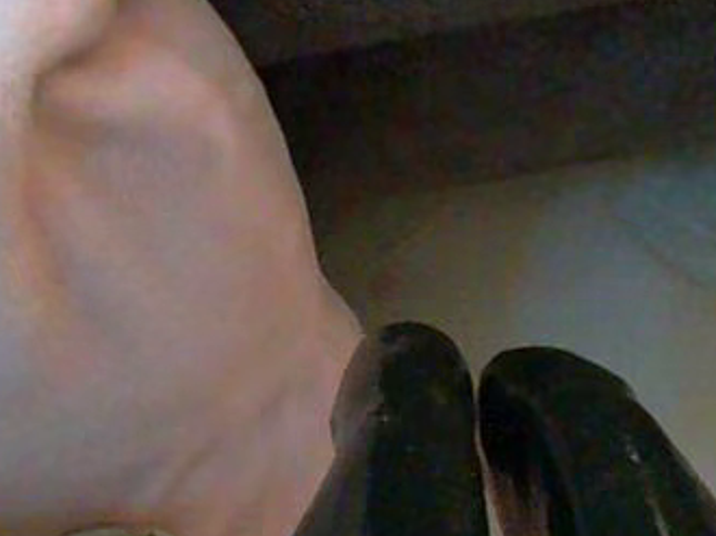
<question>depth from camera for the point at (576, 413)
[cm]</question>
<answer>7.5 cm</answer>
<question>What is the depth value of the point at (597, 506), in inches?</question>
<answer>2.6 in</answer>
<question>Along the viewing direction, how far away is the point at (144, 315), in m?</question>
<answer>0.154 m</answer>
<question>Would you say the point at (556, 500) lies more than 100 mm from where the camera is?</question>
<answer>no</answer>
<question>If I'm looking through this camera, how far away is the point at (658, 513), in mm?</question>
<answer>63 mm</answer>
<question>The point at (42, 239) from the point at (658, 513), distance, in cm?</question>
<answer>10.2 cm</answer>
